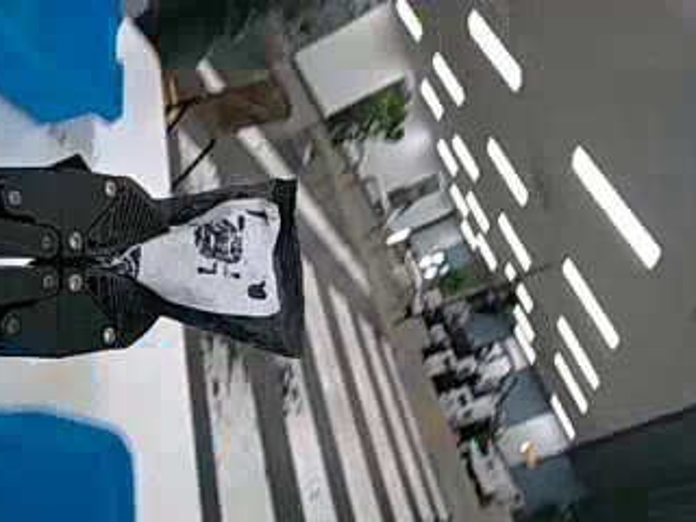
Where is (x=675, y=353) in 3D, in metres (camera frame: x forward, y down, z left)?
(4.206, 0.790, -2.784)

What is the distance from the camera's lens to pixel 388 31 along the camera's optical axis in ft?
22.984

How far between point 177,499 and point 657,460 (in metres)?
1.289

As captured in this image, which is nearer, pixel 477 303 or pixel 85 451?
pixel 85 451

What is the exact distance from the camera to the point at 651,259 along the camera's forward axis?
159.04 inches

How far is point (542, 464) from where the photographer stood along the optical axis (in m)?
7.343

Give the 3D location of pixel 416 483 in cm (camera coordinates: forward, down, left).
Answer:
(487.9, 228.3, -69.2)

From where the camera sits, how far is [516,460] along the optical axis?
7523mm

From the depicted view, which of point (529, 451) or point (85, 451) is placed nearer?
point (85, 451)

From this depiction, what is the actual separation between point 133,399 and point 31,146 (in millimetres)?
263

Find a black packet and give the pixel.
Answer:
(207, 262)

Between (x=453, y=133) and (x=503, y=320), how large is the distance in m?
2.975

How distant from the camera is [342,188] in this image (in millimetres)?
7423

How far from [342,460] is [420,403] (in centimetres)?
421.1

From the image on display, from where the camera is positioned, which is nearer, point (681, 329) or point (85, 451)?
point (85, 451)

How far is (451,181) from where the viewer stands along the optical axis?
23.875ft

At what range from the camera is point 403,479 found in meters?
4.448

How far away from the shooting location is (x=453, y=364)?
7683 millimetres
